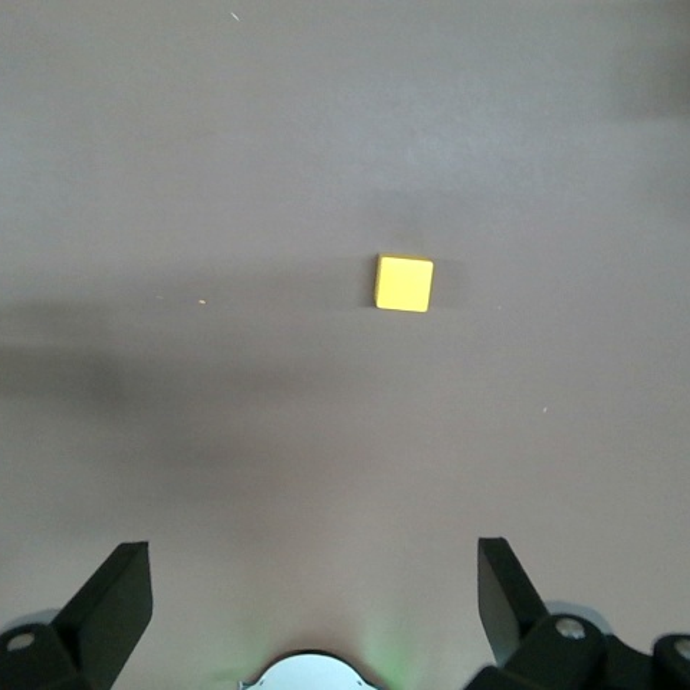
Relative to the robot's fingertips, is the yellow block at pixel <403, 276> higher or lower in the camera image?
higher
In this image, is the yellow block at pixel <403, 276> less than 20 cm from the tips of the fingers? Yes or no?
no
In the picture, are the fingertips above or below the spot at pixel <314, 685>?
above
